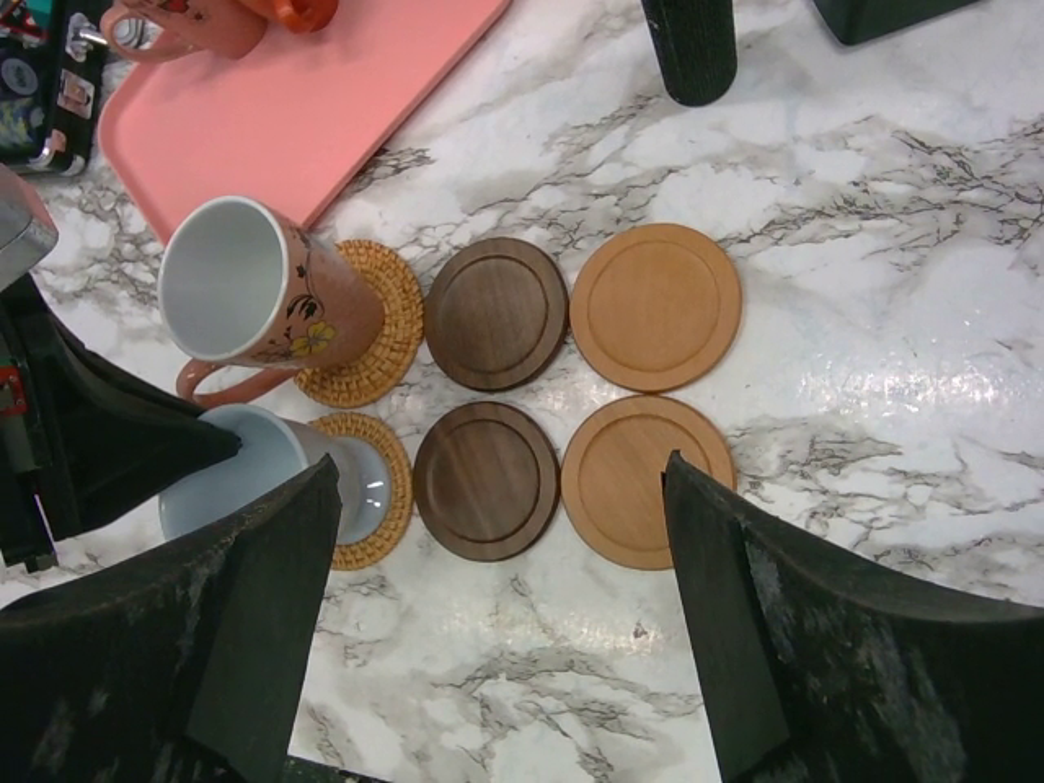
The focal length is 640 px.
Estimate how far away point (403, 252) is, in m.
0.403
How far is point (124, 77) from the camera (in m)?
0.489
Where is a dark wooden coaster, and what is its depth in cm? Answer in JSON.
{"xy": [486, 464], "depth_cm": 36.3}
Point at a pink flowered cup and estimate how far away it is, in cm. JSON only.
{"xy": [255, 292], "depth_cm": 36.0}
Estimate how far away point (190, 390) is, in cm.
33.5
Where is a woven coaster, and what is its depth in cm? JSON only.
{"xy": [353, 384], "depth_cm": 39.9}
